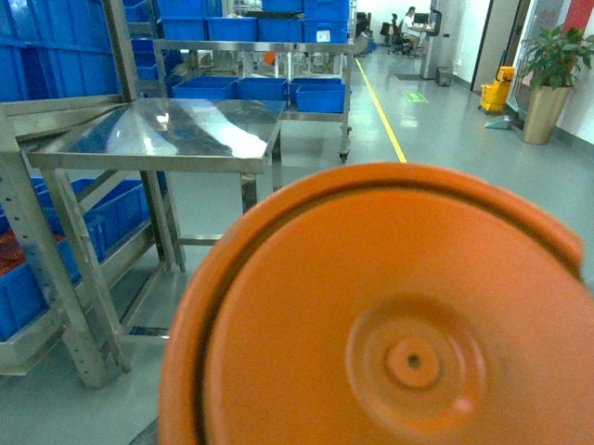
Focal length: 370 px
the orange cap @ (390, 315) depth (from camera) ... 8.7 cm.
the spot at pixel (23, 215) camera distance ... 86.0 cm.
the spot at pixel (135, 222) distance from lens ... 162.5 cm.
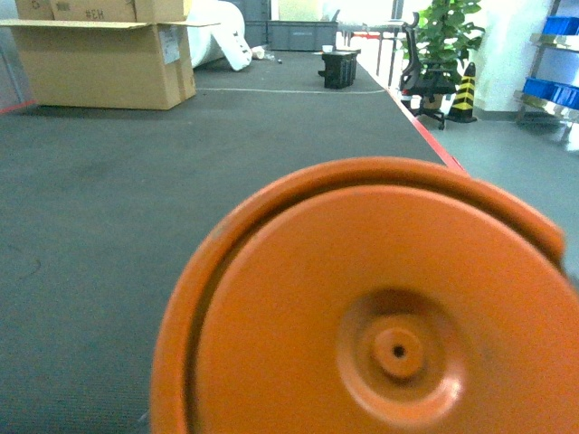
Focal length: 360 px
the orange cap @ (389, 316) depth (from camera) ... 8.4 cm.
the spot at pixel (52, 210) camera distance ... 59.7 cm.
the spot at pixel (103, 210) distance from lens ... 60.0 cm.
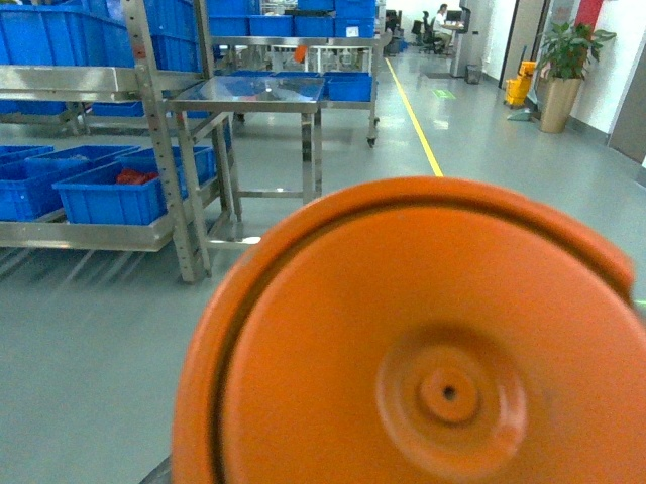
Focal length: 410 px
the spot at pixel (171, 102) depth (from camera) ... 145.5 cm.
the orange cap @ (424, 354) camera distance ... 8.0 cm.
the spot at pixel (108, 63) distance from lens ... 133.8 cm.
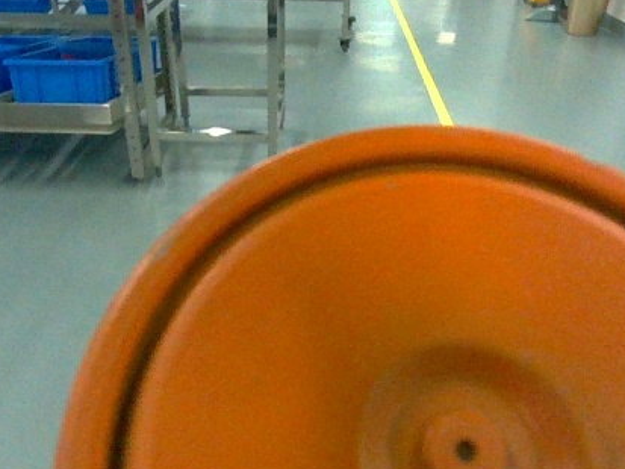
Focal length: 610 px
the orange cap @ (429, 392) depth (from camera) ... 9.9 cm.
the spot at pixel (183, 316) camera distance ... 9.4 cm.
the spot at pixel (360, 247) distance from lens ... 10.3 cm.
